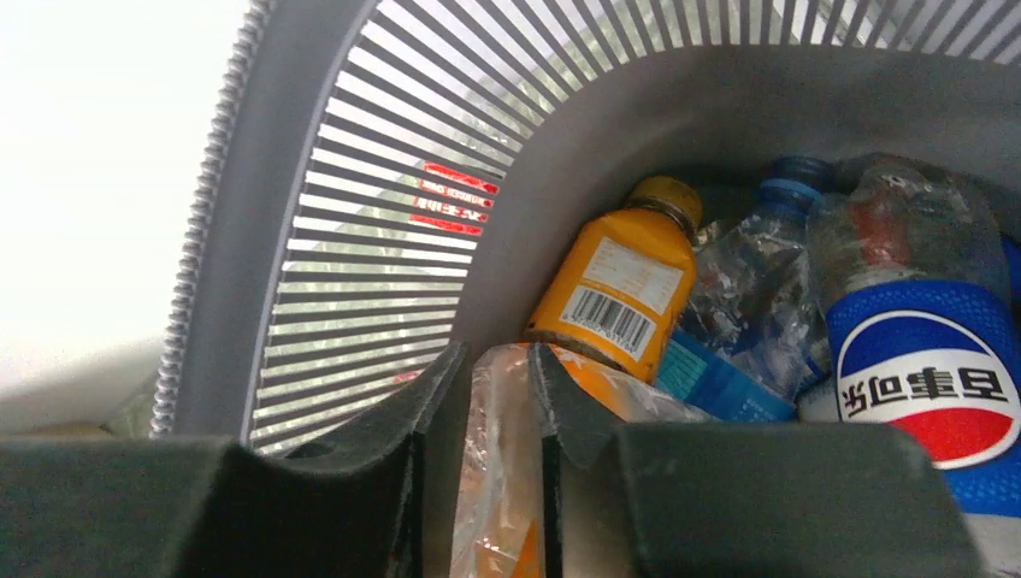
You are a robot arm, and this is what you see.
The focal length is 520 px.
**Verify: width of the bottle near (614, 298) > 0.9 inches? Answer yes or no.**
yes

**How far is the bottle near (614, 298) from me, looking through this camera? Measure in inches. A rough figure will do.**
9 inches

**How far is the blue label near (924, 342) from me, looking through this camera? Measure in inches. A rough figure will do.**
6 inches

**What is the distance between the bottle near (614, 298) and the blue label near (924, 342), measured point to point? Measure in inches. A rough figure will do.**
4 inches

